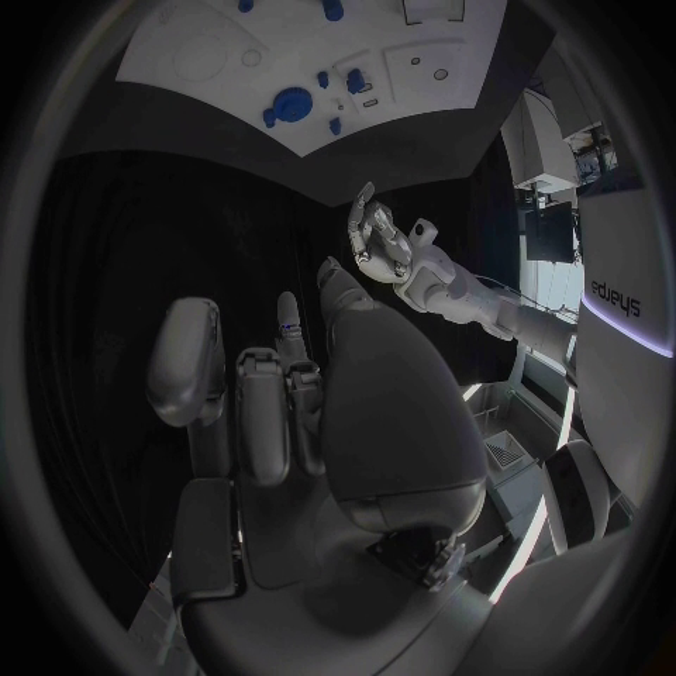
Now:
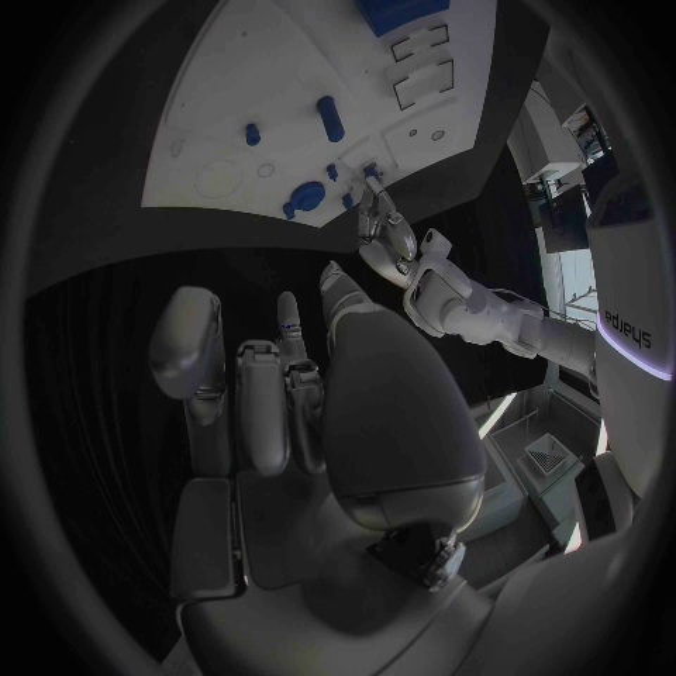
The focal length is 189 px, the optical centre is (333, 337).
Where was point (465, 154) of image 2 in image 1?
[464, 114]
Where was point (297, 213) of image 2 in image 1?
[278, 123]
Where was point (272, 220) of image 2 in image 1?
[250, 129]
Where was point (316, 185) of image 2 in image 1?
[303, 93]
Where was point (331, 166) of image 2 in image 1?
[323, 74]
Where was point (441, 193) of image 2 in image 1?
[434, 155]
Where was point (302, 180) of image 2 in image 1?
[288, 83]
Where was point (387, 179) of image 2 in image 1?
[382, 113]
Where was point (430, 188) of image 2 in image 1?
[424, 143]
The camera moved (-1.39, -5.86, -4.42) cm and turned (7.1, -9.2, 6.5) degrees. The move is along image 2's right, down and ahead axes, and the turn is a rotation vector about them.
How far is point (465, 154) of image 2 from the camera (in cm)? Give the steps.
Match in image 1: (464, 114)
Lens distortion: too large to triangulate
Depth by eye ≈ 26.0 cm
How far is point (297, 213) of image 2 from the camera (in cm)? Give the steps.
Match in image 1: (278, 123)
Lens distortion: too large to triangulate
Depth by eye ≈ 35.0 cm
